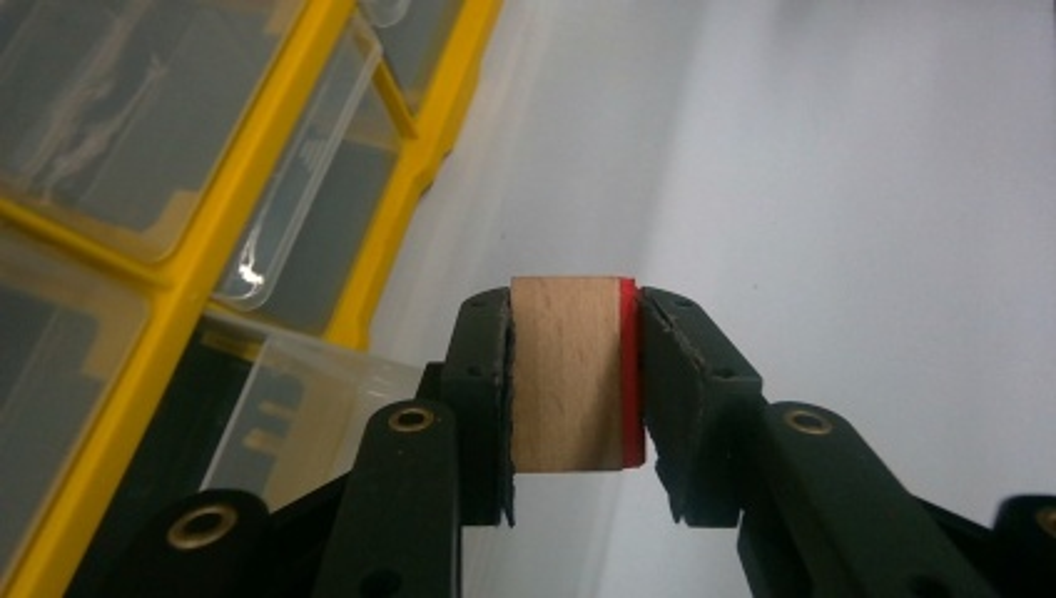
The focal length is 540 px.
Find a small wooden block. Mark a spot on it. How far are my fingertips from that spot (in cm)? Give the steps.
Where the fingertips would meet: at (574, 335), depth ≈ 11.4 cm
Small wooden block: at (569, 310), depth ≈ 9.5 cm
Forward = object depth - fingertip depth = 9.5 - 11.4 = -1.9 cm
Right of the fingertips ≈ -0.2 cm
Down from the fingertips ≈ -0.6 cm
Straight-line distance = √(forward² + right² + down²) = √((-1.9)² + (-0.2)² + (-0.6)²) = 2.0 cm
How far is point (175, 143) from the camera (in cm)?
15.0
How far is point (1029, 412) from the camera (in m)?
0.229
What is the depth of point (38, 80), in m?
0.119
